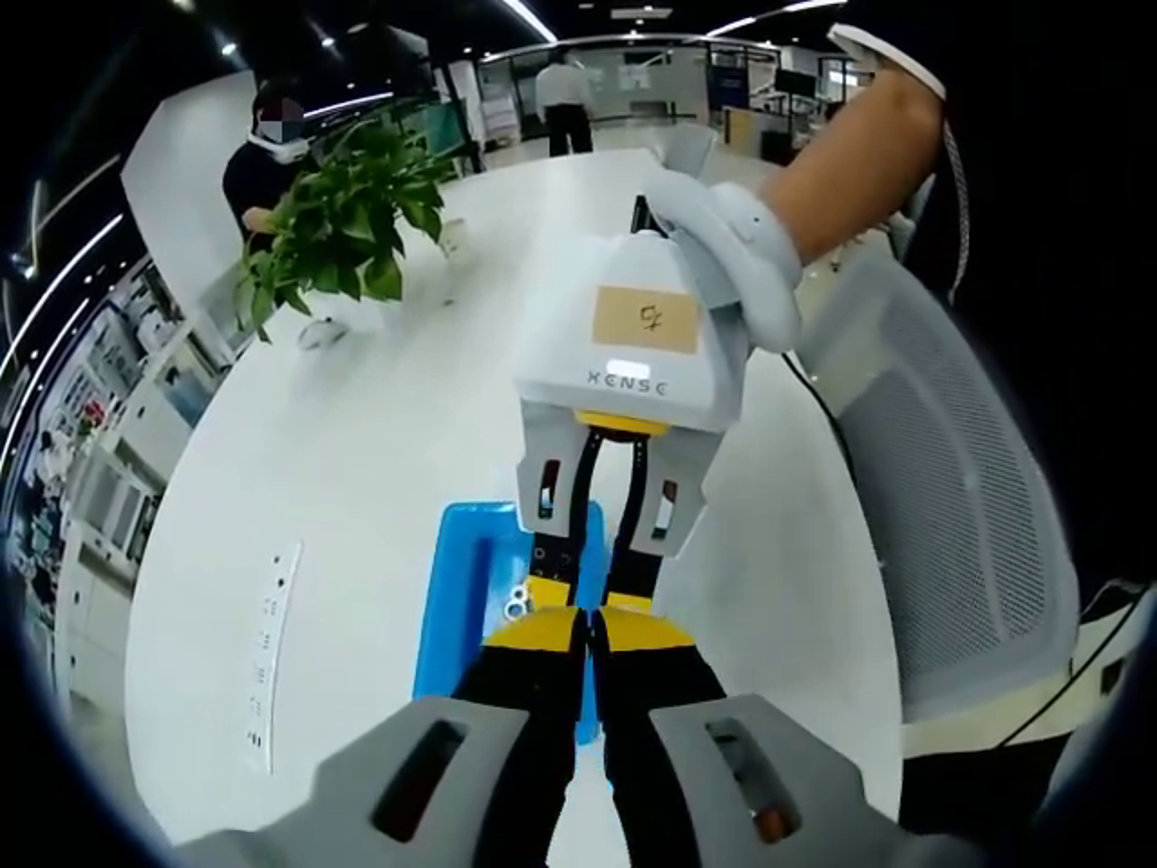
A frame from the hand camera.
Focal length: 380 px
The physical length of the tan sticker comes to roughly 0.025 m.
Depth-wise, of the blue container and the tan sticker, the nearer is the tan sticker.
